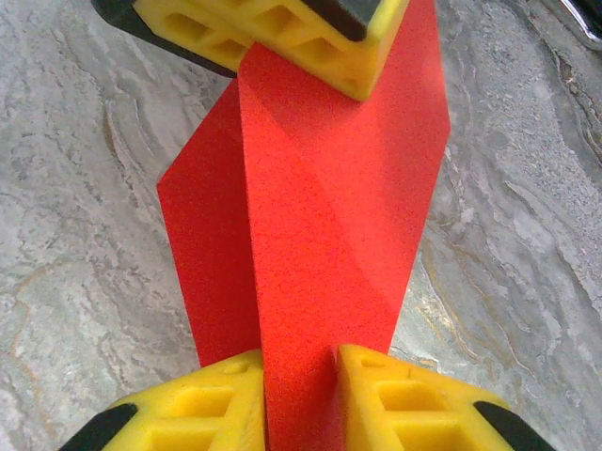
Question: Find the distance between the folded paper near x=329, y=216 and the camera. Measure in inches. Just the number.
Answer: 3.7

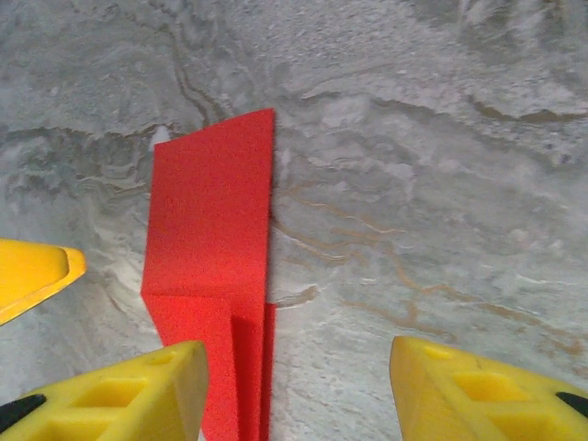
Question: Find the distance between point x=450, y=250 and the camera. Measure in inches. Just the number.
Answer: 5.5

